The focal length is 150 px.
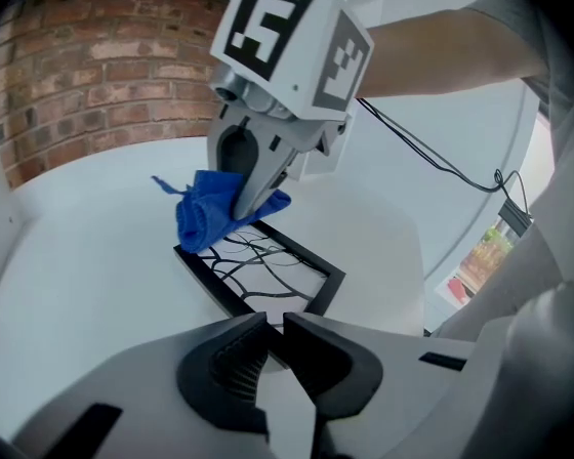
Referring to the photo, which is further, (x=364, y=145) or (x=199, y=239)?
(x=364, y=145)

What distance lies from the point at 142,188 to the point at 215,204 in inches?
9.96

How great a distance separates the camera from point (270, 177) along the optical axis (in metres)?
0.129

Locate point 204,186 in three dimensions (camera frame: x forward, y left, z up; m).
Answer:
(0.123, 0.072, 0.038)

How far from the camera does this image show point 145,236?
0.482ft

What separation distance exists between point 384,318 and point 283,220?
18.7 centimetres

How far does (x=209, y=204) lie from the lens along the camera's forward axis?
0.124 metres

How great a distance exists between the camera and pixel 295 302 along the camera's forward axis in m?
0.134

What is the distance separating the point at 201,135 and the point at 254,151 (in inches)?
17.66

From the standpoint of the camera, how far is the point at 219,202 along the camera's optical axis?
0.440ft

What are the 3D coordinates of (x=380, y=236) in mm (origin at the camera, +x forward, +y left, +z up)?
(279, -182, -11)

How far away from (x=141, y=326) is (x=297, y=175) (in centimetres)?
44.5

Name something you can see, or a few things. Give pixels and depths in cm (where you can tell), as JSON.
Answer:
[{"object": "brick wall", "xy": [97, 81]}, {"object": "cloth", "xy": [209, 212], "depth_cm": 12.3}]

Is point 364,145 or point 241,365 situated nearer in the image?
point 241,365

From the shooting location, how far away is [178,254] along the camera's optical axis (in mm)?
137

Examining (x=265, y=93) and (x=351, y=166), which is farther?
(x=351, y=166)

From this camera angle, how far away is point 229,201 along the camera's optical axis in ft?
0.477

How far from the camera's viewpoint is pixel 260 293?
133 mm
